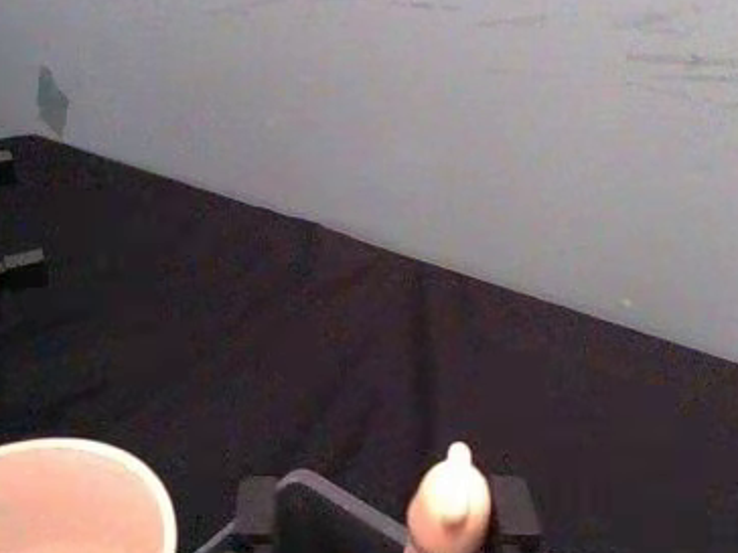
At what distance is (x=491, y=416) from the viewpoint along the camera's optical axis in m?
0.417

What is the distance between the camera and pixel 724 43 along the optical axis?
37.1 cm

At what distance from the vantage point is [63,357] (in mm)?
494

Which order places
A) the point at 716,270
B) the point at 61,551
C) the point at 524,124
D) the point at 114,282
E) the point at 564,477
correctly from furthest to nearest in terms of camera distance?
1. the point at 114,282
2. the point at 524,124
3. the point at 716,270
4. the point at 564,477
5. the point at 61,551

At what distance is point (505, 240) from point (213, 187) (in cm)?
29.1

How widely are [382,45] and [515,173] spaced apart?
0.387 ft

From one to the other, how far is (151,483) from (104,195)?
0.455m

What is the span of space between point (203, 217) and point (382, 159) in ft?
0.572

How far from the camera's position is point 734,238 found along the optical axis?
41.3 centimetres

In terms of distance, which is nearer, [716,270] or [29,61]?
[716,270]

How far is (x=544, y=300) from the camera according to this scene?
0.497m

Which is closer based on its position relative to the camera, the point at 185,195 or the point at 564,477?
the point at 564,477

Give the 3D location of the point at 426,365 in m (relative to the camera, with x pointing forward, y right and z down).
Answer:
(0.456, 0.033, 0.050)

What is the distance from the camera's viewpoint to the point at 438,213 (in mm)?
538

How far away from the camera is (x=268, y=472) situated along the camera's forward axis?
394 mm

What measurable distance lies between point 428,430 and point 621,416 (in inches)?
3.84

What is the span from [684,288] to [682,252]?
2.3cm

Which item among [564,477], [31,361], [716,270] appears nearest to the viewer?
[564,477]

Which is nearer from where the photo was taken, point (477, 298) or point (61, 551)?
point (61, 551)

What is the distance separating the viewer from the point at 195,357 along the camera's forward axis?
0.482 metres

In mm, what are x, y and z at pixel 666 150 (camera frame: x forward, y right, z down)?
(415, 154, -65)

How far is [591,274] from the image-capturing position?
1.577 ft

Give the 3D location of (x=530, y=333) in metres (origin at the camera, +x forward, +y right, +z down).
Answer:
(0.473, 0.094, 0.033)
